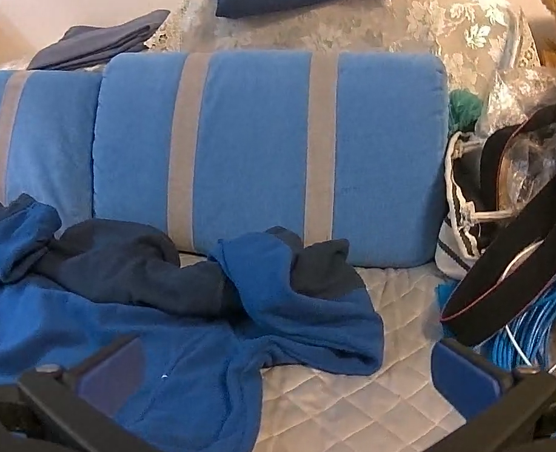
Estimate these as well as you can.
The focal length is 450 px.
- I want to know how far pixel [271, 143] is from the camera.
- 25.1 inches.
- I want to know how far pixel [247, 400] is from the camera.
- 16.5 inches.
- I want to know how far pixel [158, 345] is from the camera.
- 18.4 inches.
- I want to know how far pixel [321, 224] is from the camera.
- 26.0 inches.
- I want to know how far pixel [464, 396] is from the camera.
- 4.1 inches.
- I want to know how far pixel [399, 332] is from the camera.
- 21.6 inches.
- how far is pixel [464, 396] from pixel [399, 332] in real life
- 18.4 inches.
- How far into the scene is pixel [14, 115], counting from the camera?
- 28.1 inches.
